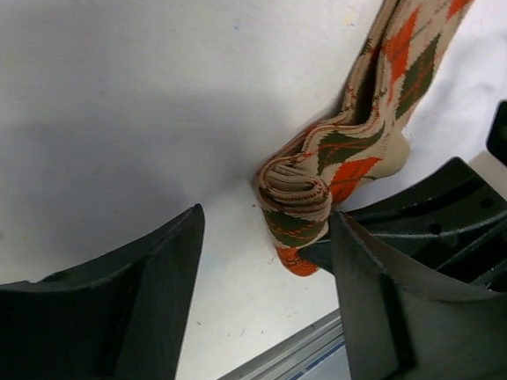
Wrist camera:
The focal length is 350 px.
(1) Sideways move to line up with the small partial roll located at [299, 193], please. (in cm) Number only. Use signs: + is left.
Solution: -1.5
